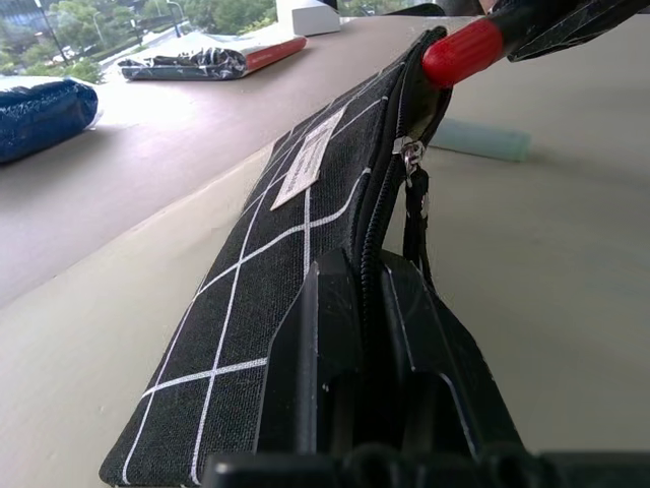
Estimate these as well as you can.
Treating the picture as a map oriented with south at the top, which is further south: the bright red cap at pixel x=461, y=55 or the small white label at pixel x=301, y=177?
The bright red cap
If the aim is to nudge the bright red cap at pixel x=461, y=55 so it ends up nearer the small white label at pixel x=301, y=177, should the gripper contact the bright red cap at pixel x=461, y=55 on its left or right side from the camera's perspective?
Right
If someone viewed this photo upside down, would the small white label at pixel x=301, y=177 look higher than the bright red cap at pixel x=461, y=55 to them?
Yes
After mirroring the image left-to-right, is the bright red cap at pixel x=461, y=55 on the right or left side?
Left
